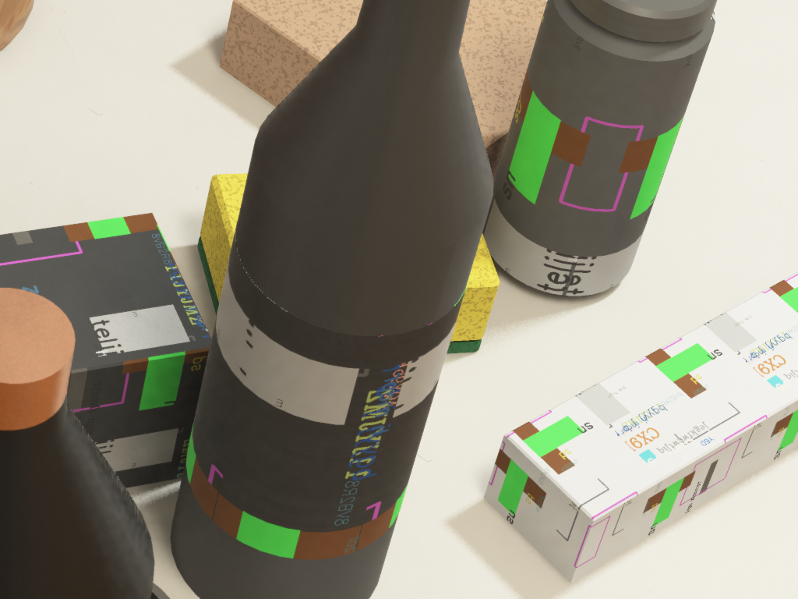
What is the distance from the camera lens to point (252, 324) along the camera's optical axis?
961 mm

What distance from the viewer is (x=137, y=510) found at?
2.505 feet

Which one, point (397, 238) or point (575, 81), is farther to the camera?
point (575, 81)

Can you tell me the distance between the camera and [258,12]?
1218 millimetres

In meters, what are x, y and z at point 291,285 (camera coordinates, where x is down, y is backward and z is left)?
(-0.004, -0.938, 0.033)

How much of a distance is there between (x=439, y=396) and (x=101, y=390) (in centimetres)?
15.8

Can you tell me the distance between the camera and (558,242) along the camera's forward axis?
3.822ft

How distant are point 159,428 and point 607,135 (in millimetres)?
202

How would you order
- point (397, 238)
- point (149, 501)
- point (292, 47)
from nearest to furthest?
point (397, 238) < point (149, 501) < point (292, 47)

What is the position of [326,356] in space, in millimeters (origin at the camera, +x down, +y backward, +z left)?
(18, -952, 23)

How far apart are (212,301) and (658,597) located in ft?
0.671

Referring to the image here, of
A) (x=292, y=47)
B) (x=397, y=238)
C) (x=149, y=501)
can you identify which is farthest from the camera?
(x=292, y=47)

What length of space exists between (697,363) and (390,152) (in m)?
0.257

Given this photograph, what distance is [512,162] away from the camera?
116.2 centimetres

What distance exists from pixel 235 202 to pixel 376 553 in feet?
0.538

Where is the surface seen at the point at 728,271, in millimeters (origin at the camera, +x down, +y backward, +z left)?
(-11, -1221, -132)

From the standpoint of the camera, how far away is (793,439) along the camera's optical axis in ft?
3.777

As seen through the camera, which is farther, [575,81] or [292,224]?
[575,81]

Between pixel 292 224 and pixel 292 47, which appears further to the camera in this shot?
pixel 292 47

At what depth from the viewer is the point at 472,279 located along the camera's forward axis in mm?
1133

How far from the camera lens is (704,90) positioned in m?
1.298

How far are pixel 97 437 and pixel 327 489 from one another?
0.327 ft

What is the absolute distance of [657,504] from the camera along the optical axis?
109.7 cm
